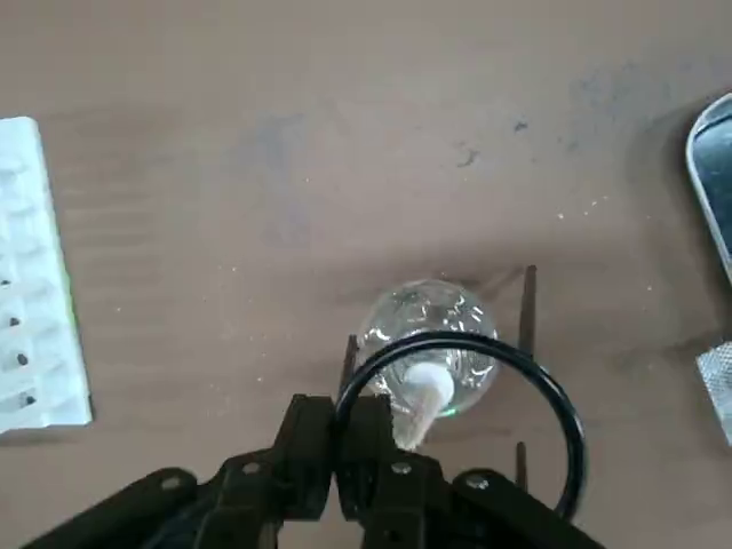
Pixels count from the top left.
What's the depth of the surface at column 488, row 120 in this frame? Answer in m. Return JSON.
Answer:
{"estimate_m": 0.260}
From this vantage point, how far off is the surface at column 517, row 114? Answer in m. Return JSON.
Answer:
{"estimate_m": 0.258}
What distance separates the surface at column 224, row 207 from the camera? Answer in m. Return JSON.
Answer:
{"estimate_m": 0.291}
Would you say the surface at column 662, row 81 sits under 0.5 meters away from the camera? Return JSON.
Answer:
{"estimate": true}
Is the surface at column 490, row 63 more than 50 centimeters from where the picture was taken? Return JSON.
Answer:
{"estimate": false}
